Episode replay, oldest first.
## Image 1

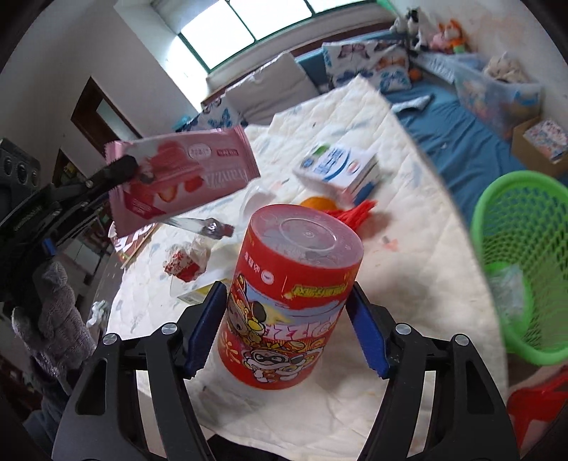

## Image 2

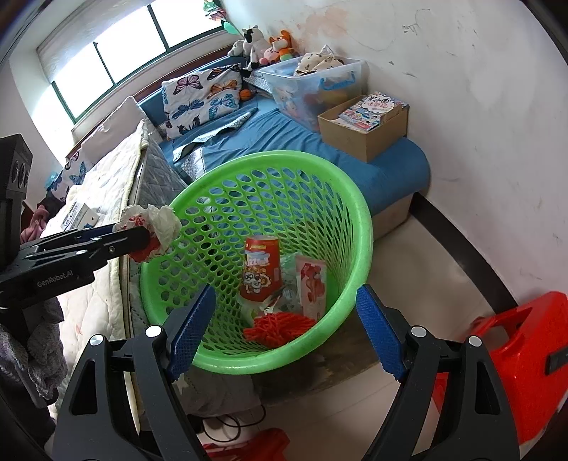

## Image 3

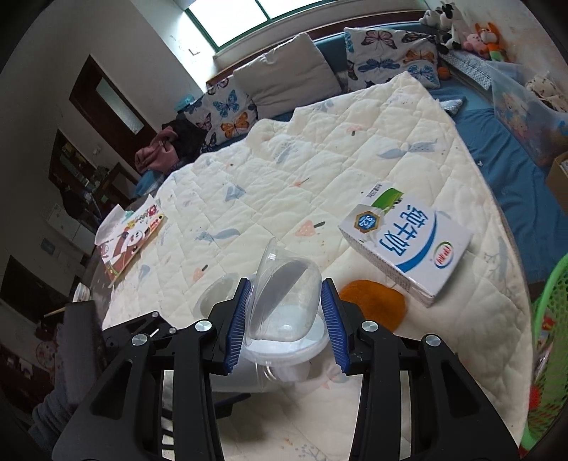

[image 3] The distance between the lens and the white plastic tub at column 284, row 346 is 110 mm.
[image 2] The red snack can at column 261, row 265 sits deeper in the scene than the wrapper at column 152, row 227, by 192 mm.
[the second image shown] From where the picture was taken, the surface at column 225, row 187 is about 314 mm away.
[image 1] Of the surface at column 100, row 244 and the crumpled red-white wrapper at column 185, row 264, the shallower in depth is the crumpled red-white wrapper at column 185, row 264.
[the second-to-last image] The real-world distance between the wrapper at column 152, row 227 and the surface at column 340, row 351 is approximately 341 mm.
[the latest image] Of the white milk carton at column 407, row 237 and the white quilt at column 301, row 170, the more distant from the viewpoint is the white quilt.
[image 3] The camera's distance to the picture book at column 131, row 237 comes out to 508 mm.
